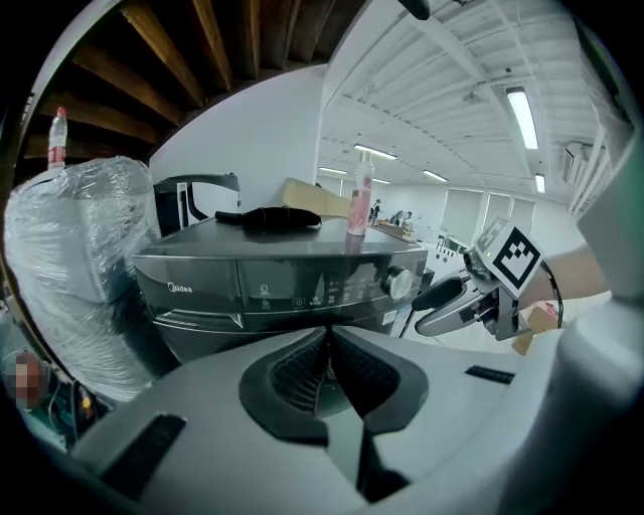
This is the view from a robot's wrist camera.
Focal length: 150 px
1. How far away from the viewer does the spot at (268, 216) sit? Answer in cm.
Around 37.1 centimeters
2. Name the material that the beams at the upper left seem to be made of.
Brown wood
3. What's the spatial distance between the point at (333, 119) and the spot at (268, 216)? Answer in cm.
Around 313.8 centimeters
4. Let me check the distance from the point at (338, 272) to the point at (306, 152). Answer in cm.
Around 159.9 centimeters
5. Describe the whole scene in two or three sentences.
A gripper with dark jaws faces a dark Midea appliance that has a bottle and a black item on top. To the left is a bulky stack wrapped in clear plastic with another bottle on it, and to the right is a second device with a black-and-white square marker. Behind them is a bright, white-walled room with ceiling lights and a few people in the distance.
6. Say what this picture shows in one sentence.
A wide-angle view past a gripper's dark jaws shows the top and front panel of a dark Midea appliance, with a bottle and a black item resting on it.
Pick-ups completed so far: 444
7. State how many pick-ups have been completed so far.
So far, 444 pick-ups have been completed.
